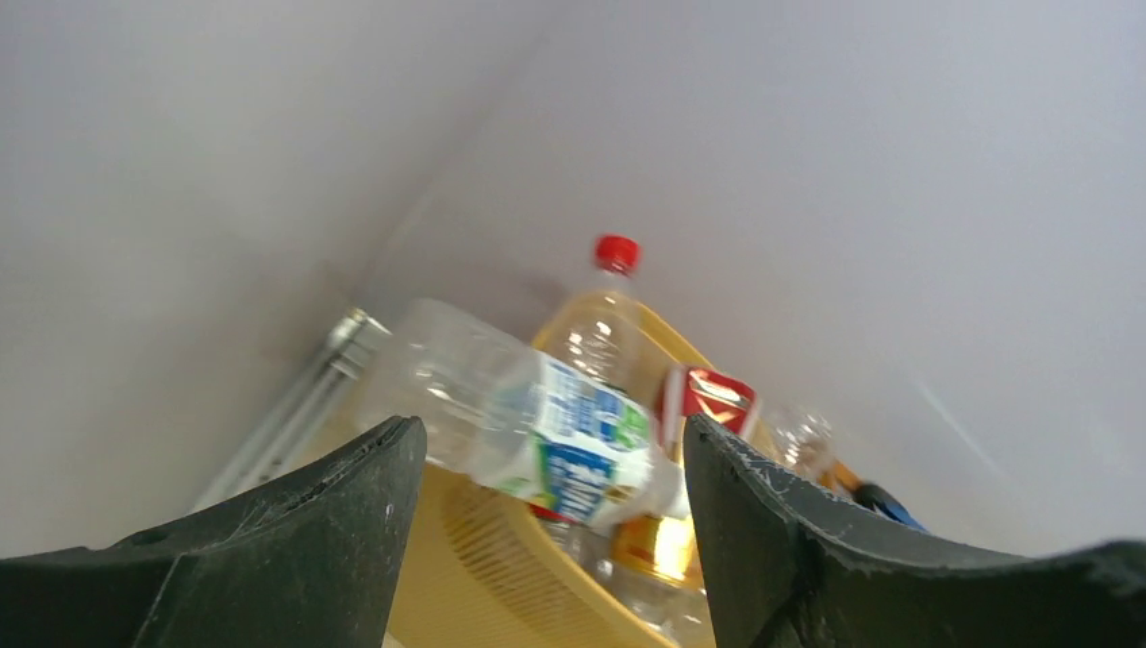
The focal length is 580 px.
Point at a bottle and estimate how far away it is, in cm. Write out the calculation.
Location: (542, 432)
Edges: (504, 490), (566, 364)
Apparent size = sqrt((566 - 504)**2 + (490 - 364)**2) = 140 px
True size ~ 7.0 cm
Depth = focal length * true size / apparent size = 580 * 7.0 / 140 = 29.0 cm
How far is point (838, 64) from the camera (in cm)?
41.1
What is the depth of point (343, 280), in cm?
54.3
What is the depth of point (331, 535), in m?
0.09
